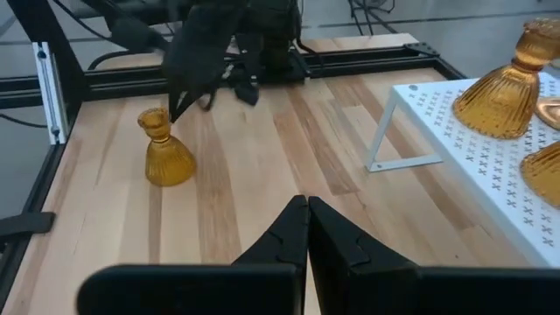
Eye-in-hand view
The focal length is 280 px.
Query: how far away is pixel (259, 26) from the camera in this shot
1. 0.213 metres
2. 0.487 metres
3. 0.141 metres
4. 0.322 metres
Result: 2.
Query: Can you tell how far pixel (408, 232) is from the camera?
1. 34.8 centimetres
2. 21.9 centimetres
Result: 1.
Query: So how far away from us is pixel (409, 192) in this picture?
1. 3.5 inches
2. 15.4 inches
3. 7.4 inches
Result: 2.
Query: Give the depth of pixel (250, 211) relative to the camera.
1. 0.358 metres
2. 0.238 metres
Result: 1.
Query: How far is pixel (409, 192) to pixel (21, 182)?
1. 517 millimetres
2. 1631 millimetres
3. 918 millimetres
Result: 1.
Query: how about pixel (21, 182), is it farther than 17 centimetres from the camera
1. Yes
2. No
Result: 1.
